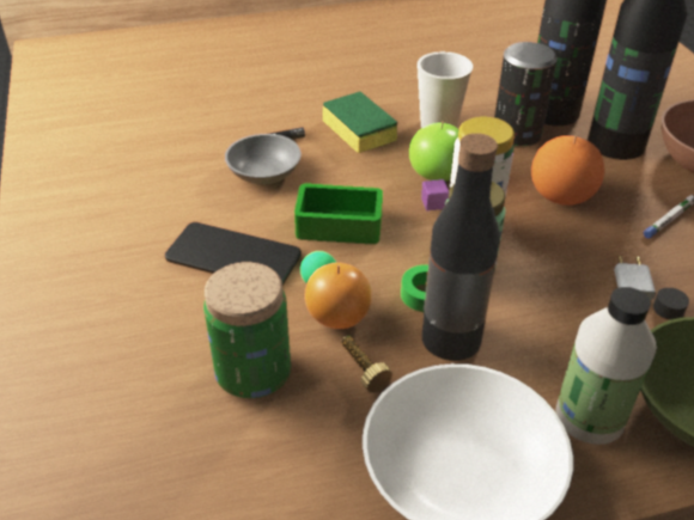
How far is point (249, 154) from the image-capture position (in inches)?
39.40

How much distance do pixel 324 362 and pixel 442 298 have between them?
134mm

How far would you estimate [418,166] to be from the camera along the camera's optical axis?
0.949 metres

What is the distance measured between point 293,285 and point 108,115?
1.445 ft

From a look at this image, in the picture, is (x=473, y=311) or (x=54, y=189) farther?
(x=54, y=189)

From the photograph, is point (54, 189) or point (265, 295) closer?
point (265, 295)

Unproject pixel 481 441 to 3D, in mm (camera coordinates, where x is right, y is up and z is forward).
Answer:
(118, -159, 684)

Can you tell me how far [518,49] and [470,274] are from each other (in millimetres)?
420

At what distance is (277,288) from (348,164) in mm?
371

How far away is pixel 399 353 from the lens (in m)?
0.765

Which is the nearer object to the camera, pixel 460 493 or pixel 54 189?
pixel 460 493

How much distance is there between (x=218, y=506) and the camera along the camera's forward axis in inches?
25.21

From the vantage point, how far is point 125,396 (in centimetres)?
72.4

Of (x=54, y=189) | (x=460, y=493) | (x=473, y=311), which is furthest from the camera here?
(x=54, y=189)

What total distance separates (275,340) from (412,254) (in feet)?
0.815

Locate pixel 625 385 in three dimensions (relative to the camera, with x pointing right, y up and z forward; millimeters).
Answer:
(225, -102, 633)

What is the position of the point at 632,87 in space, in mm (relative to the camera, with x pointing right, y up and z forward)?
(345, 208, 945)

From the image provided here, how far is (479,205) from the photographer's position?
0.648 m

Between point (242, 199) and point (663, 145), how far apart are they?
56.1 cm

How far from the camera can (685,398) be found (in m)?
0.720

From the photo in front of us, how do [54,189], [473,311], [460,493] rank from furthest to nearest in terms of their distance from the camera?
[54,189] → [473,311] → [460,493]

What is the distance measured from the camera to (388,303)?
0.816 m

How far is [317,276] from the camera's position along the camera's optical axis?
764 mm
